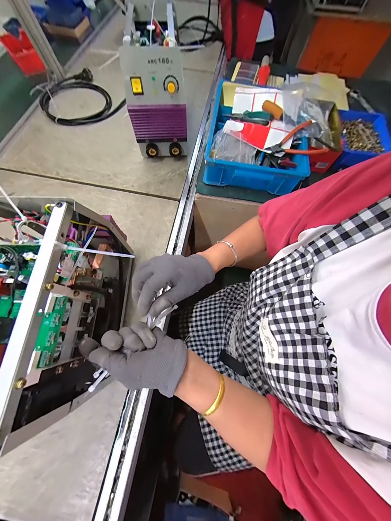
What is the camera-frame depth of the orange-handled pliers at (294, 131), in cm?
48.7
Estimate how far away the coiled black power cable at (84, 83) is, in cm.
66.7
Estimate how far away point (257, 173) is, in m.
0.50
